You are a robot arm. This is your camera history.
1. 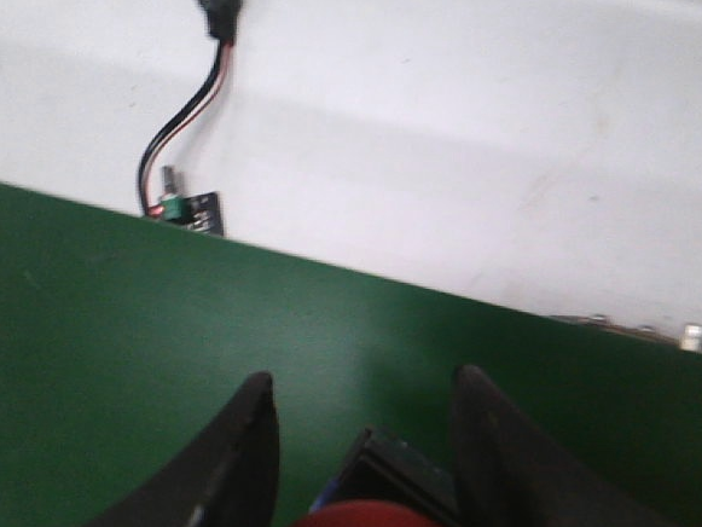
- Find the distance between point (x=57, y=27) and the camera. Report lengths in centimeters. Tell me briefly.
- Looking through the camera, point (x=57, y=27) is about 31.1 cm away.
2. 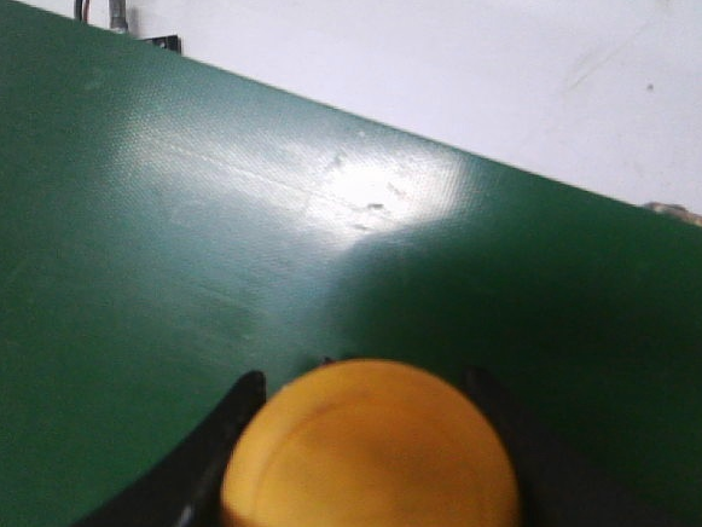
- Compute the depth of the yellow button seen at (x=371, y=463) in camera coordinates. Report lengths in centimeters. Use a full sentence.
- The distance from the camera to the yellow button seen at (x=371, y=463) is 7.6 cm.
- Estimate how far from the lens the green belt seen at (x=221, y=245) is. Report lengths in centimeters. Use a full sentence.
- The green belt seen at (x=221, y=245) is at a depth of 15.5 cm.
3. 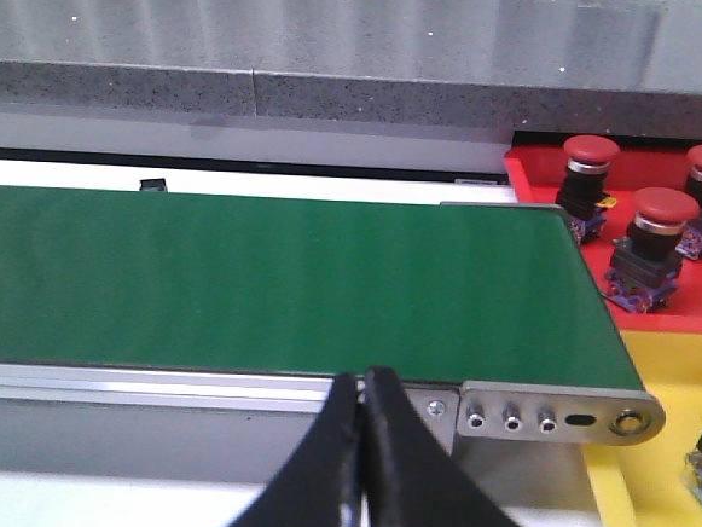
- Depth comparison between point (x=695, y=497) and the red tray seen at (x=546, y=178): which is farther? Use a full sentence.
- Of point (x=695, y=497) and the red tray seen at (x=546, y=178), the one farther from the camera is the red tray seen at (x=546, y=178).
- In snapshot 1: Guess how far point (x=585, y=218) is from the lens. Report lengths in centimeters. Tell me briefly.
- Point (x=585, y=218) lies at roughly 26.3 cm from the camera.
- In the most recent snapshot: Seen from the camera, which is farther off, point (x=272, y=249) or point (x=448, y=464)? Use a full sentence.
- Between point (x=272, y=249) and point (x=448, y=464), the greater distance from the camera belongs to point (x=272, y=249).
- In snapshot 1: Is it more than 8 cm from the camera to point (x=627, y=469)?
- yes
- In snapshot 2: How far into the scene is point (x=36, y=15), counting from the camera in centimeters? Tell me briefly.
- In camera coordinates, point (x=36, y=15) has a depth of 16.1 cm.
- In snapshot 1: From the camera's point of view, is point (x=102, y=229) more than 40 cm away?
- no
